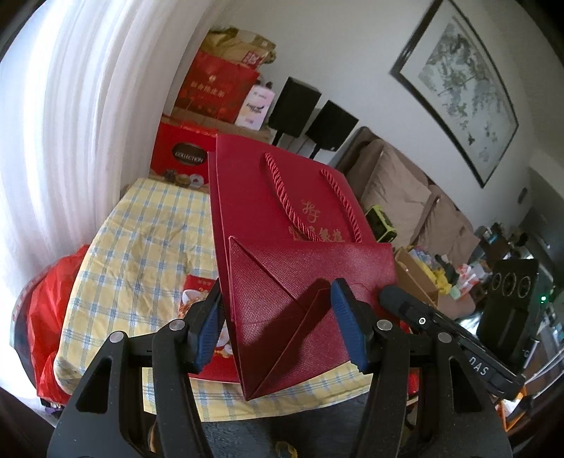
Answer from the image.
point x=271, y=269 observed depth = 3.9 in.
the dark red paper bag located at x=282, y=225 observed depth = 5.2 in.
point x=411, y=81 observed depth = 37.0 in.
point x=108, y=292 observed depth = 8.5 in.
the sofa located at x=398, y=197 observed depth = 42.5 in.
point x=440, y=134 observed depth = 46.3 in.
